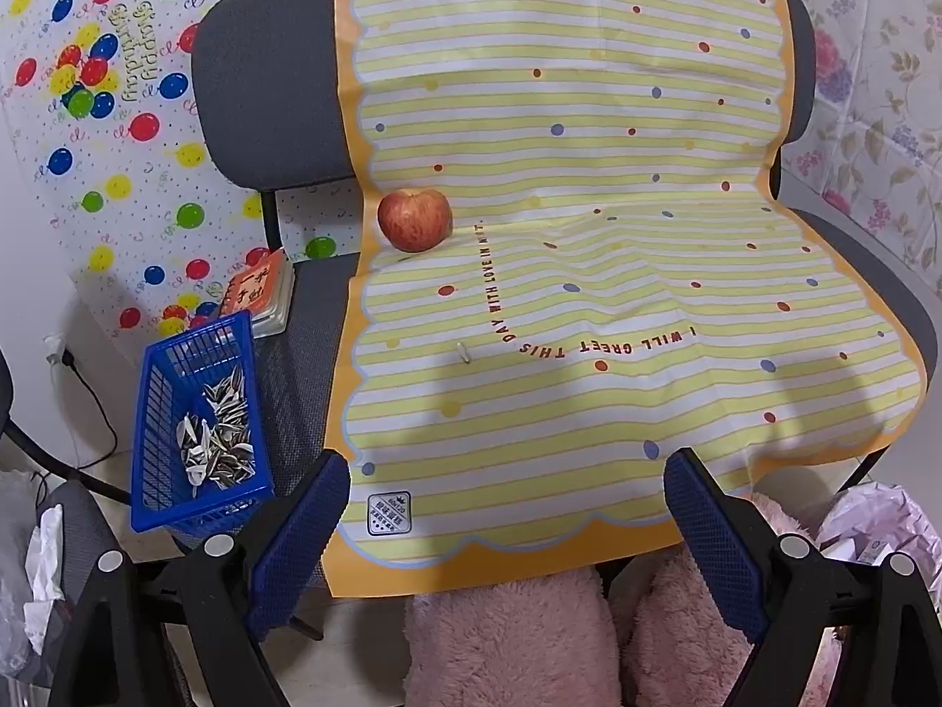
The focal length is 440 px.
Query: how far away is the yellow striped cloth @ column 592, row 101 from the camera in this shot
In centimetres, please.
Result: around 43.2 cm
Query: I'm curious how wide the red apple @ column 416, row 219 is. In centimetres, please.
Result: around 8.0 cm
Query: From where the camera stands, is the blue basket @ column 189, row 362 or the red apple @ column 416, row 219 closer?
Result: the blue basket
